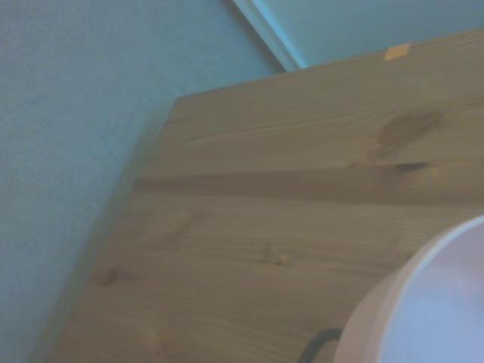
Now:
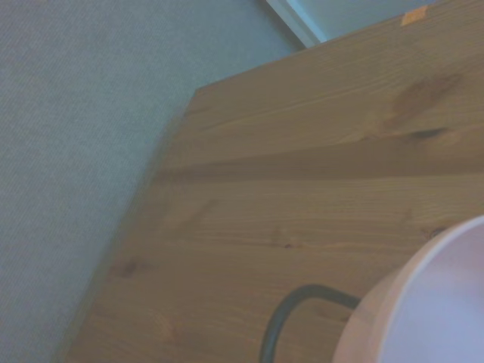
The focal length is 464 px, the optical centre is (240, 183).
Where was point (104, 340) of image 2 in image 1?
[86, 348]
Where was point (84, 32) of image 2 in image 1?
[64, 35]
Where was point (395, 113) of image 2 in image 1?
[381, 144]
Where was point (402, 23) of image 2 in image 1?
[386, 58]
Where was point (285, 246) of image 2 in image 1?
[276, 264]
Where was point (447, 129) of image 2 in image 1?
[429, 164]
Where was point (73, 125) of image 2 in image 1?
[51, 129]
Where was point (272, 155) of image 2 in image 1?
[260, 173]
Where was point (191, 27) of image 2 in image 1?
[169, 33]
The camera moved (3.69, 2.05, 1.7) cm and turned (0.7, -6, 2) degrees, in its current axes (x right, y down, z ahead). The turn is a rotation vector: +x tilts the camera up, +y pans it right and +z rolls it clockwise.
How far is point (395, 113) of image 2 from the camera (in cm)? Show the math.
In image 1: (381, 144)
Lens distortion: small
With the camera's turn undone = (381, 144) rotated by (-0.7, 6, -2) degrees = (434, 142)
Parallax in x = 434 - 395 = 39 px
Pixels from centre = 434 - 240 = 194 px
Depth = (focal length * move right - pixels from centre * move ahead) / parallax = (464 * 3.69 - 194 * 1.7) / 39 = (1712.16 - 329.8) / 39 = 1382.36 / 39 = 35.4 cm
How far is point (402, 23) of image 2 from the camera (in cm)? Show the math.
In image 1: (386, 58)
Lens distortion: small
With the camera's turn undone = (386, 58) rotated by (-0.7, 6, -2) degrees = (436, 53)
Parallax in x = 436 - 402 = 34 px
Pixels from centre = 436 - 240 = 196 px
Depth = (focal length * move right - pixels from centre * move ahead) / parallax = (464 * 3.69 - 196 * 1.7) / 34 = (1712.16 - 333.2) / 34 = 1378.96 / 34 = 40.6 cm
